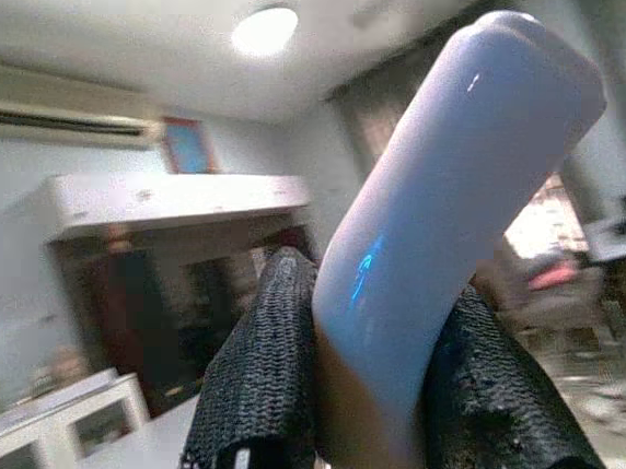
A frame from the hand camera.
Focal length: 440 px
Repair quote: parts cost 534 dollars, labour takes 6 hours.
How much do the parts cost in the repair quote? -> The parts cost 534 dollars.
How far into the scene is the spot at (417, 382), counting from the camera? [centimetres] Answer in JSON. -> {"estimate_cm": 6.7}
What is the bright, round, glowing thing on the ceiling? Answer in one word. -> Light
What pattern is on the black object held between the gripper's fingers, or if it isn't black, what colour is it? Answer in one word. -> White
Tell me how far into the scene the spot at (530, 130) sits, measured from the camera. [centimetres] Answer in JSON. -> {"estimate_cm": 6.5}
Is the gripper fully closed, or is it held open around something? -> Held open around an object
So how far away from us is the spot near (449, 198) in this picture? [centimetres] Answer in JSON. -> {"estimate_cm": 6.5}
Estimate the camera's range to the spot at (461, 149). [centimetres] Answer in JSON. -> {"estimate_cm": 6.5}
